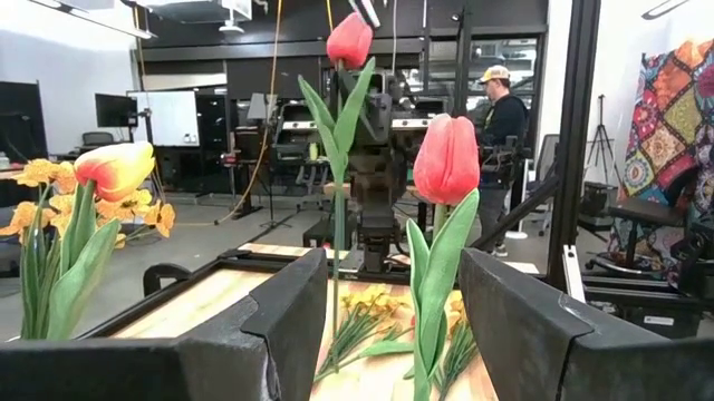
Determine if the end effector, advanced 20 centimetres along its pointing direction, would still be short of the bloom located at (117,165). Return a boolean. false
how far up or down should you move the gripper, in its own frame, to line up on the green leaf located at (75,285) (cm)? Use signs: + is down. 5.7
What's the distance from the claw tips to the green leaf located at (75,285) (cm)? 19.6
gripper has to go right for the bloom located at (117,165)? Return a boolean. false
